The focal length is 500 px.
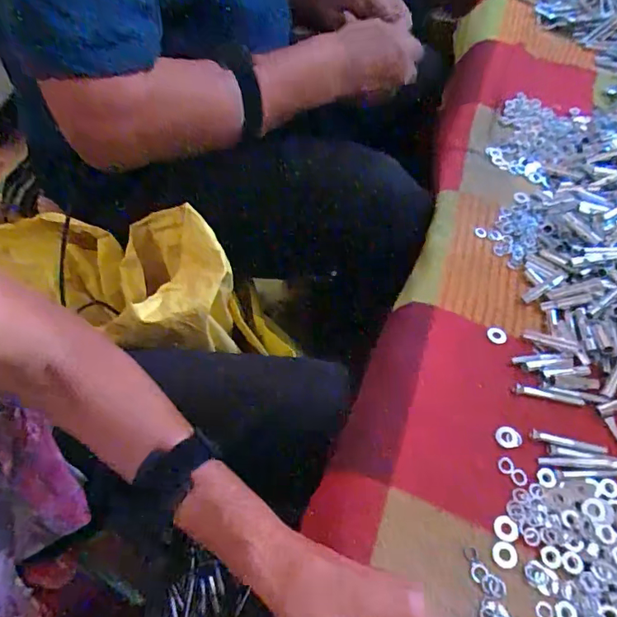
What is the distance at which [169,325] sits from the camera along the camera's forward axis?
1.638ft

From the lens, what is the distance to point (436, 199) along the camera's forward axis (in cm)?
56.7

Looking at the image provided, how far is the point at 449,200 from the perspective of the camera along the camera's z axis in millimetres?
559

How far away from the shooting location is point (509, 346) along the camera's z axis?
447 mm

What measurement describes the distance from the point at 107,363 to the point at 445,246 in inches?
13.28

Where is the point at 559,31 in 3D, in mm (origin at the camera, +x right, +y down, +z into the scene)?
(385, -424, 768)

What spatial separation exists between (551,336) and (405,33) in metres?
0.397

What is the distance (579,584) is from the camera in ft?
1.107

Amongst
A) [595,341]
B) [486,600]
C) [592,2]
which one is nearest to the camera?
[486,600]

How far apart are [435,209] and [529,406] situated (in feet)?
0.799

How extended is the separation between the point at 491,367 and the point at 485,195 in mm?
219

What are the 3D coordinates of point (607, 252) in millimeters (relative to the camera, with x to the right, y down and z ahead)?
(283, -53, 475)

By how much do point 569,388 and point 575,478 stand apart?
0.075 m

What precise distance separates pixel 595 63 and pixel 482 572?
0.734 meters

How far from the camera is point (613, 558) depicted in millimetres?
343

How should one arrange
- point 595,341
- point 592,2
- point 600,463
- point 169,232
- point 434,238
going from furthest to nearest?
point 592,2
point 169,232
point 434,238
point 595,341
point 600,463

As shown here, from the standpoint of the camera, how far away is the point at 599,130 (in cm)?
59.2

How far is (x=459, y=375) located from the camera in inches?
16.66

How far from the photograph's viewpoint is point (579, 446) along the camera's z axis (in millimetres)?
389

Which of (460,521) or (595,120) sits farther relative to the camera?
(595,120)

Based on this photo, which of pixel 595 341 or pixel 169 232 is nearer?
pixel 595 341

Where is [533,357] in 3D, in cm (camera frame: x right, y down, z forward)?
(19.5, 4.3, 43.5)
